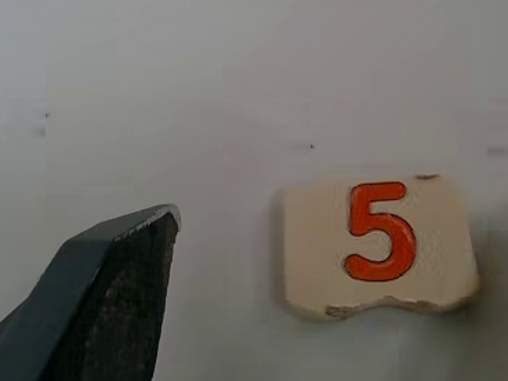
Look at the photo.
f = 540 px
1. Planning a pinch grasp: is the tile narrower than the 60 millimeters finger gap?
yes
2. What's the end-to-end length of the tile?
36 millimeters
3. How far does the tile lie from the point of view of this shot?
101 millimeters
